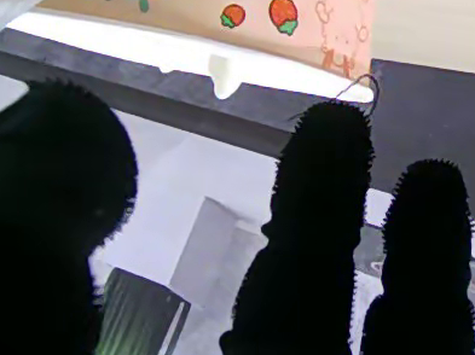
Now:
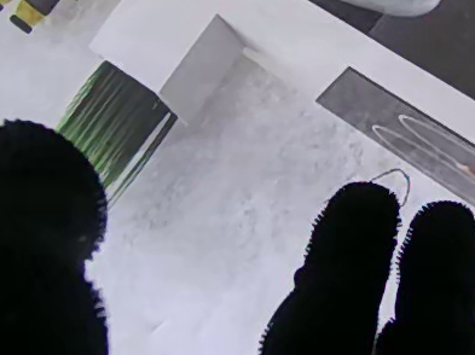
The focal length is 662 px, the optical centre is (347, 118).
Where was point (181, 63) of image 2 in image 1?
[184, 250]
